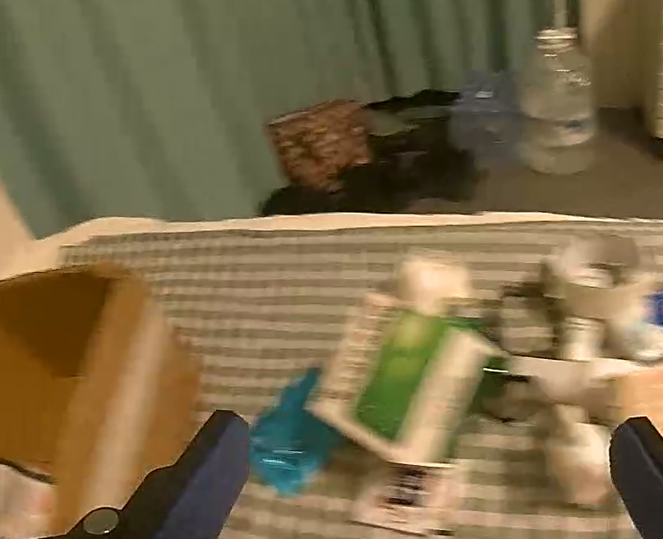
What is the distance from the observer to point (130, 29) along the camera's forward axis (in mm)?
898

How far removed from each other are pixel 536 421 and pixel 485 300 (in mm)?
120

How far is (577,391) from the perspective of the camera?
11.85 inches

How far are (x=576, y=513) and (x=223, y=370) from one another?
0.317 meters

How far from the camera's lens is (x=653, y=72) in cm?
128.3

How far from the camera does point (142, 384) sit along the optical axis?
34.3 centimetres

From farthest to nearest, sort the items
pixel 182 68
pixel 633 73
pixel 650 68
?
pixel 633 73 > pixel 650 68 > pixel 182 68

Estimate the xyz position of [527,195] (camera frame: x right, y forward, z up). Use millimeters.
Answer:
(576, 1409, 225)

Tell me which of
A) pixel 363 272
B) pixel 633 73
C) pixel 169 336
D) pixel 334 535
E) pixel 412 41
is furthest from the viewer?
pixel 412 41

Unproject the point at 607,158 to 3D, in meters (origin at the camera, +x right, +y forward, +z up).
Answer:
(0.883, 1.441, 0.373)

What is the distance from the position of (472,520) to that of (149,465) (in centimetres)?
22.9

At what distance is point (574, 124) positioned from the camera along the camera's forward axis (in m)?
1.324

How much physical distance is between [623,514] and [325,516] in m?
0.203

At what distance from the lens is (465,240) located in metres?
0.447

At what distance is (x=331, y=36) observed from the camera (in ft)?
5.779

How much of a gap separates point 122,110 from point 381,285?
74.2 cm

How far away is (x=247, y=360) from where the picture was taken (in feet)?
1.474

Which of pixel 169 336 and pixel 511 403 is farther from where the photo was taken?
pixel 169 336

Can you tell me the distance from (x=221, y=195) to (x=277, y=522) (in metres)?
1.001

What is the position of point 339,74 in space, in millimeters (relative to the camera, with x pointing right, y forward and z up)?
(10, 1846, 745)

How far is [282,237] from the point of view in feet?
1.737

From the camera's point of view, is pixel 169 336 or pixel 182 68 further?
pixel 182 68

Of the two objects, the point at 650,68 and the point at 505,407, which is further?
the point at 650,68
